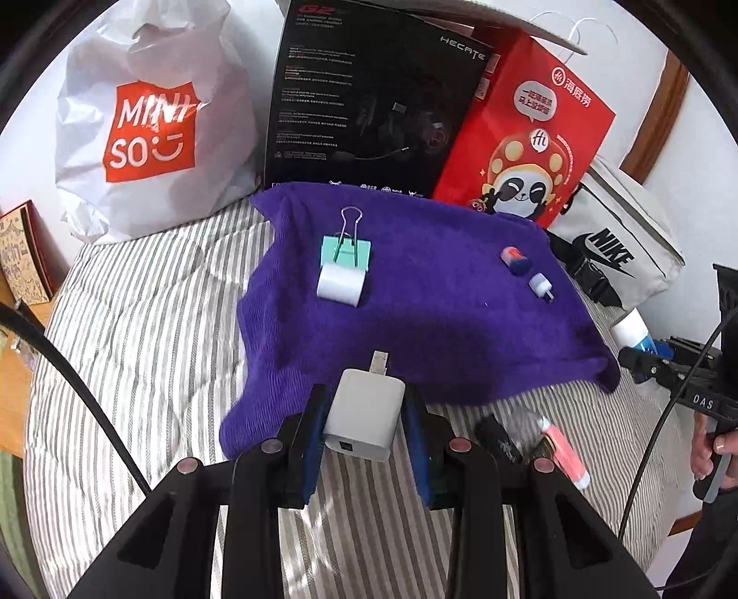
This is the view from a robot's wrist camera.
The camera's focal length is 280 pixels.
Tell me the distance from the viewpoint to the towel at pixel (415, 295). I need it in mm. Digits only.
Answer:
245
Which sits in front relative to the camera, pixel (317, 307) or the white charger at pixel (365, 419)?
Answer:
white charger at pixel (365, 419)
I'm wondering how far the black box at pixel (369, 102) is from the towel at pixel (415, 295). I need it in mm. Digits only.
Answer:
202
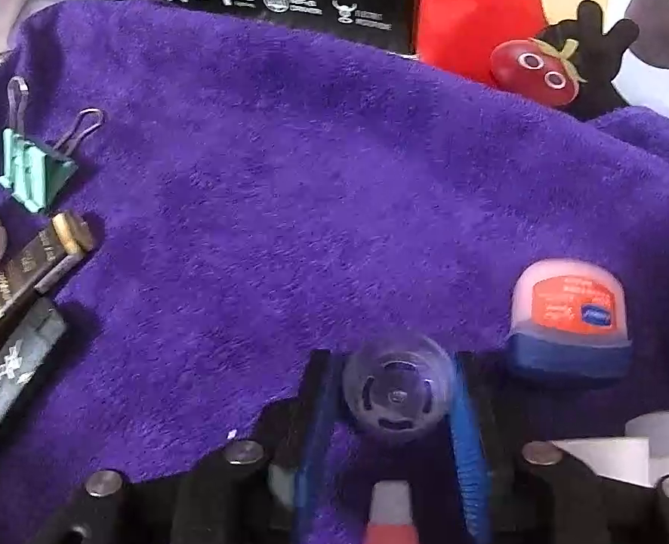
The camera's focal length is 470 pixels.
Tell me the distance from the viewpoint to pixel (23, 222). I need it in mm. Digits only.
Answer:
167
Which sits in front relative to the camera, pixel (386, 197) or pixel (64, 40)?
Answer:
pixel (386, 197)
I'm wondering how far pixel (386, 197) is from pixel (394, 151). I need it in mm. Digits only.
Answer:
16
